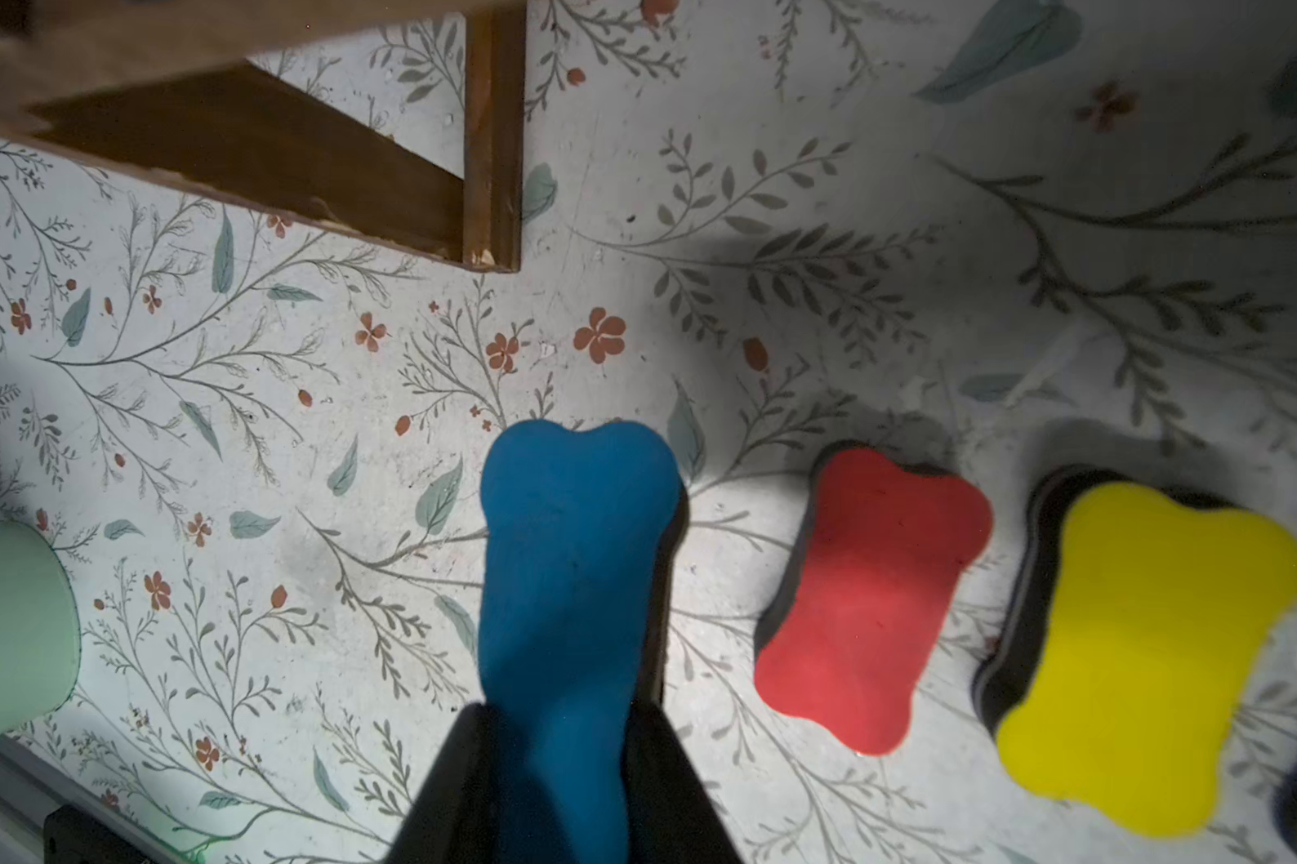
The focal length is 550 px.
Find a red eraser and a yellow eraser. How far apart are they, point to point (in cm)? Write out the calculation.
Red eraser: at (894, 533), depth ~ 13.6 cm
Yellow eraser: at (1177, 584), depth ~ 11.8 cm
Gap across the image ~ 5.1 cm
Depth gap = 13.6 - 11.8 = 1.8 cm
Straight-line distance = sqrt(gap across the image**2 + depth gap**2) = sqrt(5.1**2 + 1.8**2) = 5.4 cm
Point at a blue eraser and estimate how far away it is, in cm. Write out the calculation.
Position in the image: (584, 496)
Edges: (478, 648), (637, 672)
Apparent size = sqrt((637 - 478)**2 + (672 - 648)**2) = 161 px
Actual size ~ 2.6 cm
Distance = focal length * actual size / apparent size = 550 * 2.6 / 161 = 8.9 cm
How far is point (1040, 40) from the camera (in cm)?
13.4
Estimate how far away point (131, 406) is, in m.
0.272
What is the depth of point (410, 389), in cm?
20.9
